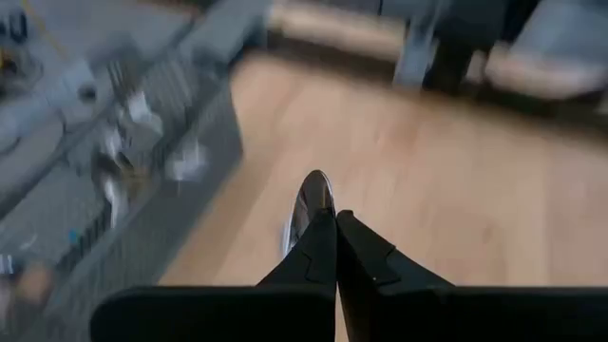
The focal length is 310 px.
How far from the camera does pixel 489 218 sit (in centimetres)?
41.8

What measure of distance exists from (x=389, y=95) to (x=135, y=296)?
0.559 meters

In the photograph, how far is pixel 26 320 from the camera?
23.0cm

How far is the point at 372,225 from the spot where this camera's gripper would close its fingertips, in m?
0.317

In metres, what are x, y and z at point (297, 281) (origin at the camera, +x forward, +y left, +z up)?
(0.060, 0.002, -0.021)

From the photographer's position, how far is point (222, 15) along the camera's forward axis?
0.665 metres

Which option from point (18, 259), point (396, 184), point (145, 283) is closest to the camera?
point (18, 259)

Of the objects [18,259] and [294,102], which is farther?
[294,102]

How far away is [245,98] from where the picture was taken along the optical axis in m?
0.540

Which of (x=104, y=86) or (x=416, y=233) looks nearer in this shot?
(x=104, y=86)

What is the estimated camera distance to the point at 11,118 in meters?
0.247

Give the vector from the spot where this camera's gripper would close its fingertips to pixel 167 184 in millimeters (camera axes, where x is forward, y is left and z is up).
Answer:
(208, 154, 8)

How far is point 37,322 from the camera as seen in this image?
23.3 cm

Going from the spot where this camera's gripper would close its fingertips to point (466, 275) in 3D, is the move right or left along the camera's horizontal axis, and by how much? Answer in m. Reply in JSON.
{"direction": "right", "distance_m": 0.187}

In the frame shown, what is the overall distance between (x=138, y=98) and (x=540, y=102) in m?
0.598

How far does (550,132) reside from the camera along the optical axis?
501mm

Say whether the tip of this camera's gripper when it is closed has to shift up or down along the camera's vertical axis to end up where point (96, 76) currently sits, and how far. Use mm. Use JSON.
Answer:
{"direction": "up", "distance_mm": 114}

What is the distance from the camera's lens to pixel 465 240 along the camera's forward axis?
402 millimetres

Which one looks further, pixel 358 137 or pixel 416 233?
pixel 358 137

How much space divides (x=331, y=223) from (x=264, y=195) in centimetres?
34.8

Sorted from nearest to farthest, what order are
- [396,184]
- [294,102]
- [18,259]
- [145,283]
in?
[18,259] → [145,283] → [396,184] → [294,102]

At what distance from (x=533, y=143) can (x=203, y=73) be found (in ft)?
1.663

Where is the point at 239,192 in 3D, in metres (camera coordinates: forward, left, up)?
(0.438, 0.095, -0.026)

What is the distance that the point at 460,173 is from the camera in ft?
1.504

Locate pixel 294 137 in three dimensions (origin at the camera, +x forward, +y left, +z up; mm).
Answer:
(494, 19, 59)

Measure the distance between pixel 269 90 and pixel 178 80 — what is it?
0.198 metres

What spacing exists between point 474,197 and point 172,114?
42.0 centimetres
